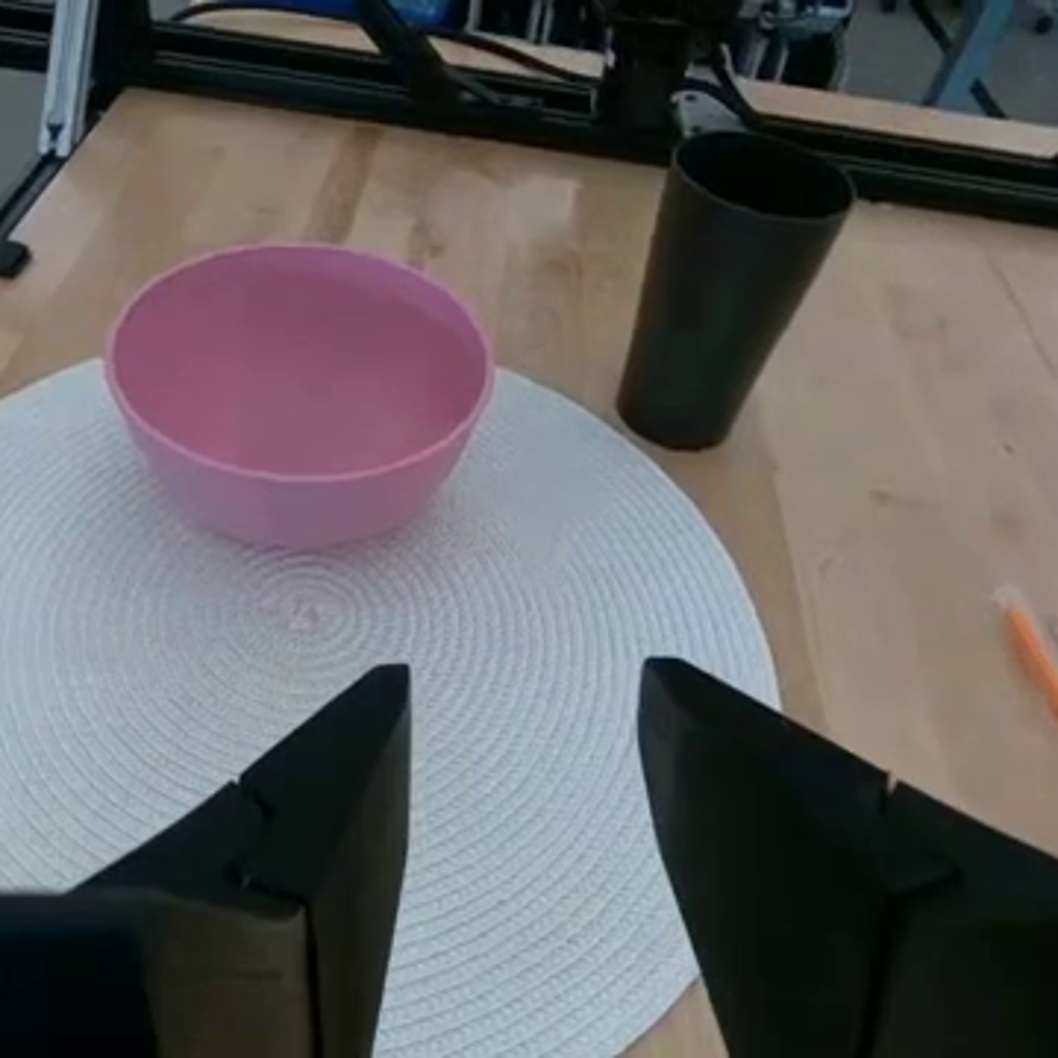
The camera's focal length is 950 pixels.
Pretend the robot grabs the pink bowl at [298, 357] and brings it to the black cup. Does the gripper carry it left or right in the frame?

Right

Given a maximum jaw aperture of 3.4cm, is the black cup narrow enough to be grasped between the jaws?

No

